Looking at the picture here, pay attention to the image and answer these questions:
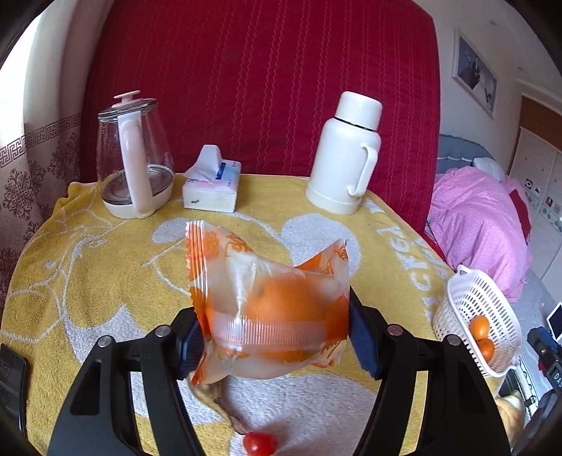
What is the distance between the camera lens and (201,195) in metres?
0.339

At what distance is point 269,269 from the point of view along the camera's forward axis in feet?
0.267

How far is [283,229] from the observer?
13.83 inches

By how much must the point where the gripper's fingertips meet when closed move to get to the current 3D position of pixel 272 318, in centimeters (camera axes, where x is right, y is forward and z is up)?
(-0.2, -5.7, 0.3)

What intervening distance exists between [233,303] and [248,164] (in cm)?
73.9

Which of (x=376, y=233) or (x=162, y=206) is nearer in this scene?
(x=162, y=206)

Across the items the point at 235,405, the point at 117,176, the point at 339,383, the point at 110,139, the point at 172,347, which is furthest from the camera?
the point at 117,176

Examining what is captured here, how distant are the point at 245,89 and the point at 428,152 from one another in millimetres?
973

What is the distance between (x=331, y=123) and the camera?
1.202 ft

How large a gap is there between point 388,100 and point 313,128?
0.426 m

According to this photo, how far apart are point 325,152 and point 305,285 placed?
0.362 metres

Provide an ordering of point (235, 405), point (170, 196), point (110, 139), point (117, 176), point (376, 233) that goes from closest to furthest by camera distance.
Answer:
point (235, 405), point (110, 139), point (117, 176), point (170, 196), point (376, 233)

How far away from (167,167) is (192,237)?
1.066 ft

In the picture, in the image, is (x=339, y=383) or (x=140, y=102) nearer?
(x=339, y=383)

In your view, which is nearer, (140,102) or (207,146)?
(140,102)

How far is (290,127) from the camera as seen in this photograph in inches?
29.07

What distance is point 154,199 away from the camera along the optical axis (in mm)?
311

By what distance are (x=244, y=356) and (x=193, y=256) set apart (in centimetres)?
4.7

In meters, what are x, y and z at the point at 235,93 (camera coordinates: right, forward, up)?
(-0.151, 0.642, 0.487)

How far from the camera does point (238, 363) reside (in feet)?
0.251

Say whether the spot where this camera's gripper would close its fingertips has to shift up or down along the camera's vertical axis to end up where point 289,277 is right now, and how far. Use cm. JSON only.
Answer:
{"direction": "up", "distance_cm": 1.7}

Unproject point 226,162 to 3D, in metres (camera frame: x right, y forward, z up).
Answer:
(-0.105, 0.409, 0.139)

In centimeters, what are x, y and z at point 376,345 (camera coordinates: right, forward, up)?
(3.5, 6.4, -4.1)

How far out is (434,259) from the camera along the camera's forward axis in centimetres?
36.8

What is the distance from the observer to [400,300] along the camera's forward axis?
266mm

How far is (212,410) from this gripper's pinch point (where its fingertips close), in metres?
0.131

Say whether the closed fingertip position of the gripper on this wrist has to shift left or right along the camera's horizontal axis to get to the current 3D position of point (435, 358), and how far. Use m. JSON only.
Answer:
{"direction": "right", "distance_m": 0.058}
